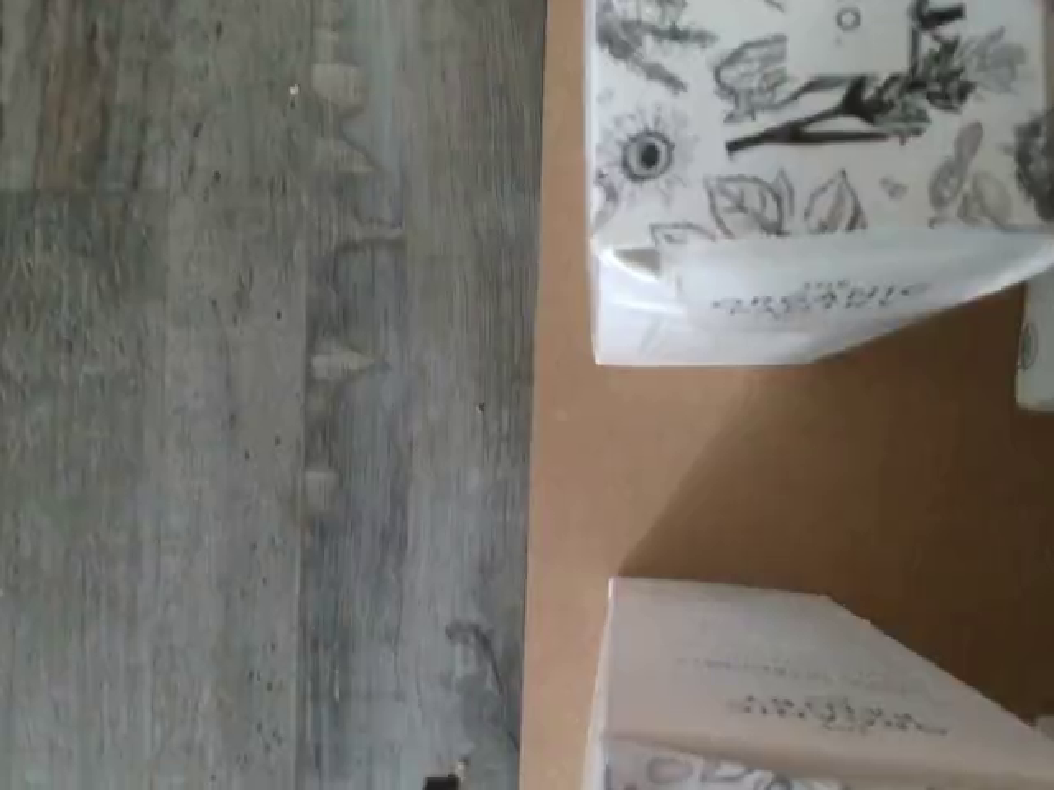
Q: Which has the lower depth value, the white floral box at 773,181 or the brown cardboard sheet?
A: The white floral box
